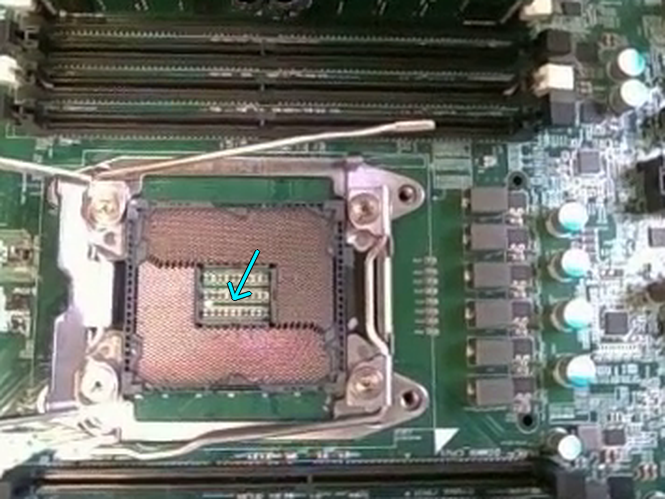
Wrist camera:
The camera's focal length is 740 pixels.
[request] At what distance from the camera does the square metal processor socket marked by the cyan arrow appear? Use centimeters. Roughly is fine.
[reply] 20 cm.
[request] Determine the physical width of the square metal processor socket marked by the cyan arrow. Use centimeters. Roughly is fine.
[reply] 6 cm.
